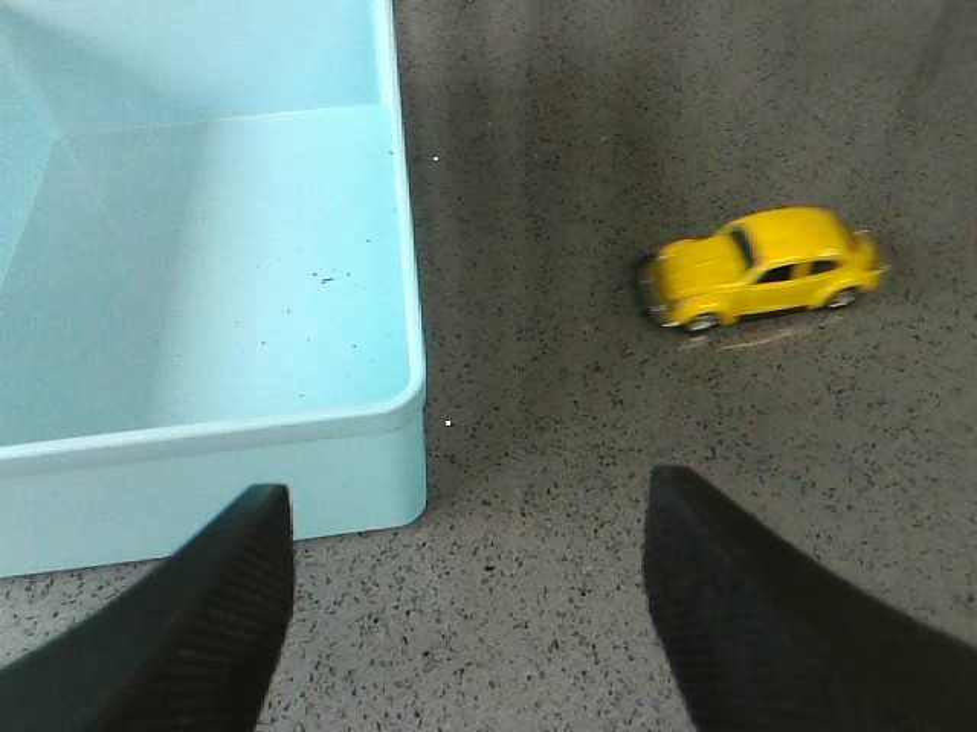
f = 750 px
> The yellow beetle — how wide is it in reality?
About 5 cm
